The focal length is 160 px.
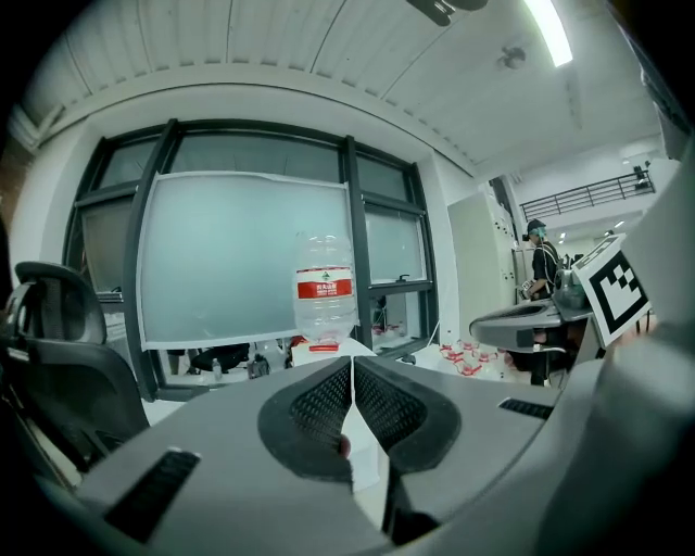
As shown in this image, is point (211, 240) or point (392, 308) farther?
point (392, 308)

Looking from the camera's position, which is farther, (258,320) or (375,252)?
(375,252)

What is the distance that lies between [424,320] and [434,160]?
1.88 metres

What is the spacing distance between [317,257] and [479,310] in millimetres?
1487

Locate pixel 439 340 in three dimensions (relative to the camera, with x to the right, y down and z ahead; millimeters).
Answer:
(973, 695, 1579)

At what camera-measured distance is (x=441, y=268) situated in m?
1.57

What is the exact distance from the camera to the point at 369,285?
1.29 metres

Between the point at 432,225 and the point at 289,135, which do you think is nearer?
the point at 289,135

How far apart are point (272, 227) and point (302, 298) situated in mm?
758

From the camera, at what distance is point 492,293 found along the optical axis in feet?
3.69

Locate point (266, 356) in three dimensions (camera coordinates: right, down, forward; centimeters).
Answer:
(-61.4, 59.9, 107.2)

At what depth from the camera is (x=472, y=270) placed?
1285 millimetres

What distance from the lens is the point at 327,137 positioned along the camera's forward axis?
1.28 m

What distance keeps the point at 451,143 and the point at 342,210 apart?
6.398 feet

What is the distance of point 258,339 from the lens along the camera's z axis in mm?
966

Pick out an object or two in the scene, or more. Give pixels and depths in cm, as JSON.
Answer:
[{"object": "bottle", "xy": [325, 290], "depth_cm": 53.3}]

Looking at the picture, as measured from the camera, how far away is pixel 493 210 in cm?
113.8

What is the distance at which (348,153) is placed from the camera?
1322mm
